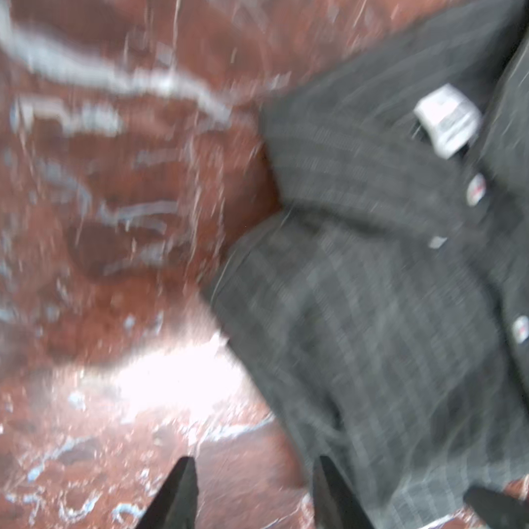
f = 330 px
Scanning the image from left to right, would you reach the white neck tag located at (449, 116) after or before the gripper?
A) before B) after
B
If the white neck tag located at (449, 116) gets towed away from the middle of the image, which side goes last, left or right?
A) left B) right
A
